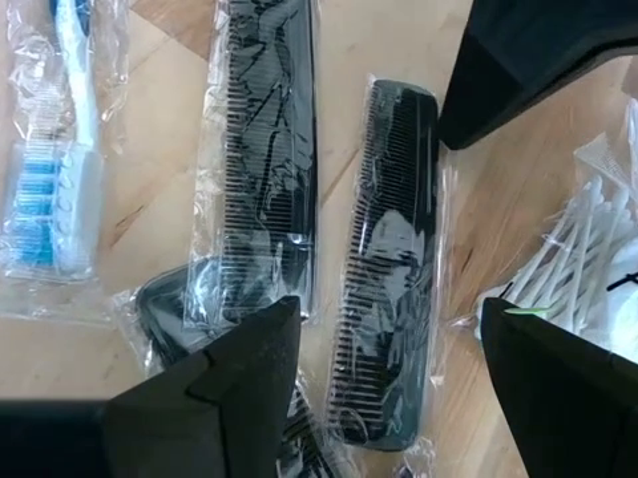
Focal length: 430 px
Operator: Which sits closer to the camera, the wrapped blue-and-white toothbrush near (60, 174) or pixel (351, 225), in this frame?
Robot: wrapped blue-and-white toothbrush near (60, 174)
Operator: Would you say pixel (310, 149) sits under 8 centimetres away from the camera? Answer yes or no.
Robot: No.
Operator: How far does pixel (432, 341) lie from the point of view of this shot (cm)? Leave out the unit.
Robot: 14.2
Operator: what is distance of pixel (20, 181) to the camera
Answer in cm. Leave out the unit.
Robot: 12.4
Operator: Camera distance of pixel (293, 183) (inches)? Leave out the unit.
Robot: 5.7
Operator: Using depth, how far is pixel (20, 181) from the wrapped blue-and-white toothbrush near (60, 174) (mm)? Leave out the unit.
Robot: 10
